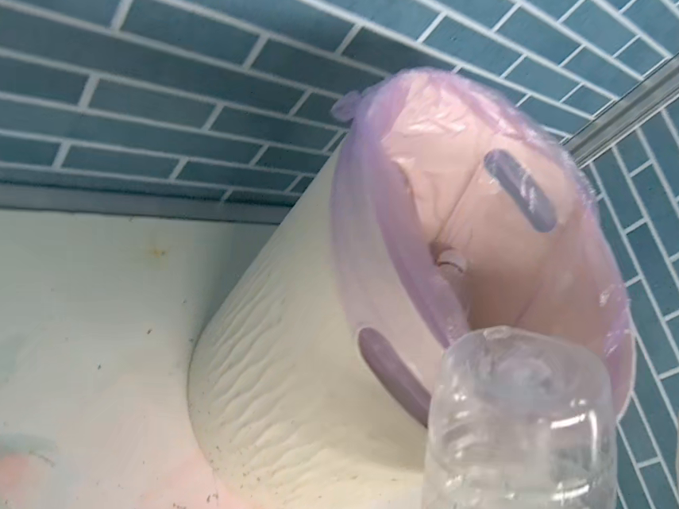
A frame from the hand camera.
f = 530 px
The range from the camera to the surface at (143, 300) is 53.1 cm.
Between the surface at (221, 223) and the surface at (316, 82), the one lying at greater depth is the surface at (221, 223).
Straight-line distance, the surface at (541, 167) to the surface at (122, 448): 38.7 cm.
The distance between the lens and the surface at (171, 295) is 54.5 cm.
